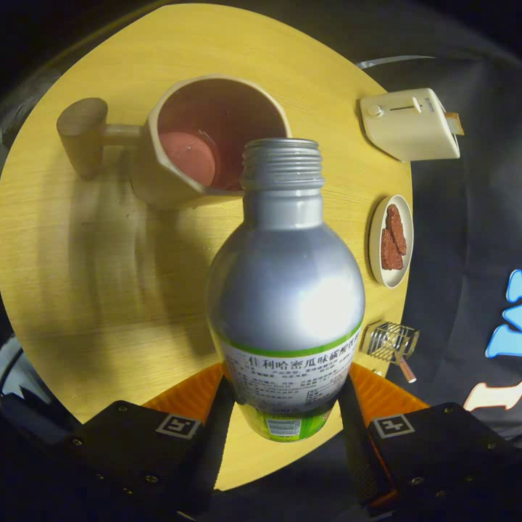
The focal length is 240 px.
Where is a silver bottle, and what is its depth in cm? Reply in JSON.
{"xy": [284, 290], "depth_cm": 7.3}
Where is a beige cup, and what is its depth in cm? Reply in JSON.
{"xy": [208, 141], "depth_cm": 20.7}
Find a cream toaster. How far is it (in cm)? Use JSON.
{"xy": [411, 123], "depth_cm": 29.1}
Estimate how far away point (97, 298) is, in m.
0.183
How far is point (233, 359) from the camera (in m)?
0.087
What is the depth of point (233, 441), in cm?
31.0
